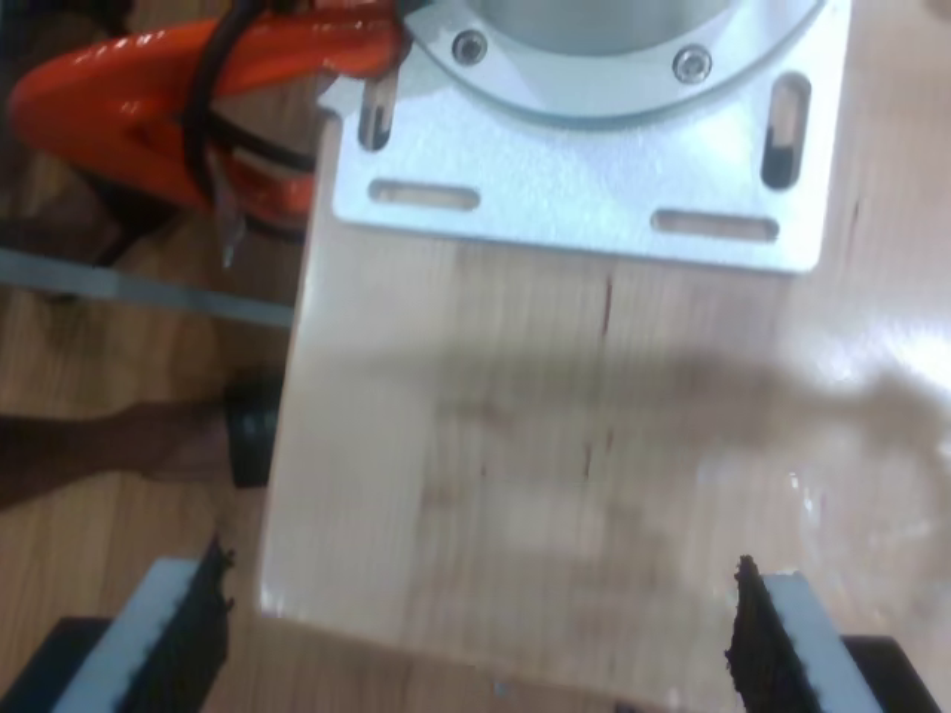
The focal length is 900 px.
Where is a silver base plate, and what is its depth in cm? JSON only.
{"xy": [467, 170], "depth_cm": 24.0}
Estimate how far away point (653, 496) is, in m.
0.233
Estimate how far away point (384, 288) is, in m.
0.247
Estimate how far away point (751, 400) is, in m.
0.229
